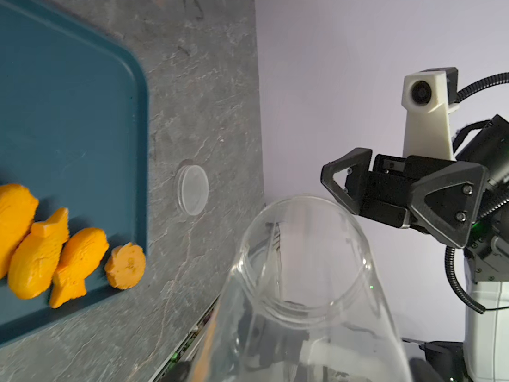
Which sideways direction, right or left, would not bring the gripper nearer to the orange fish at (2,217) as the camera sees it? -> right
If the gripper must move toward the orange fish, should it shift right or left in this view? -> left
